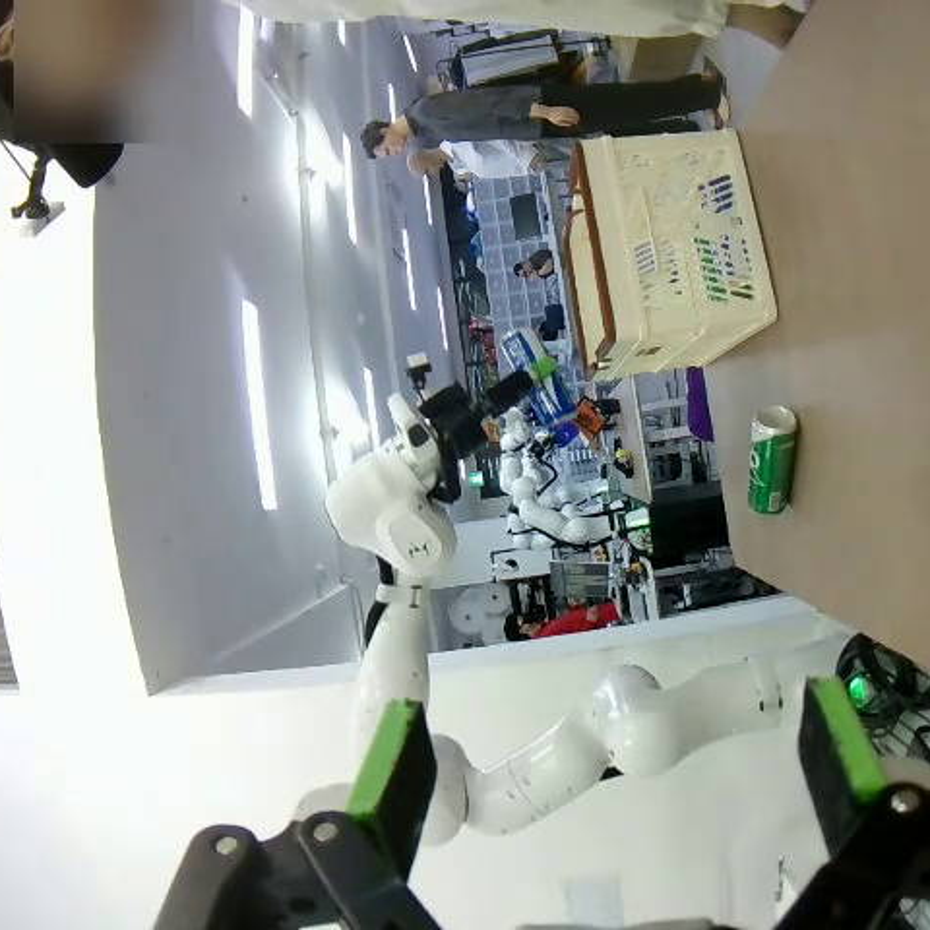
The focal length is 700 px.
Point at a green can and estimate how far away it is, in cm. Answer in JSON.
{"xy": [774, 460], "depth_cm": 79.6}
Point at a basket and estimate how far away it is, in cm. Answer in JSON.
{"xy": [669, 250], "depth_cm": 77.1}
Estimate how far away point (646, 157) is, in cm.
76.8
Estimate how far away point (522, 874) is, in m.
1.81
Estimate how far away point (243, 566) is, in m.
2.63
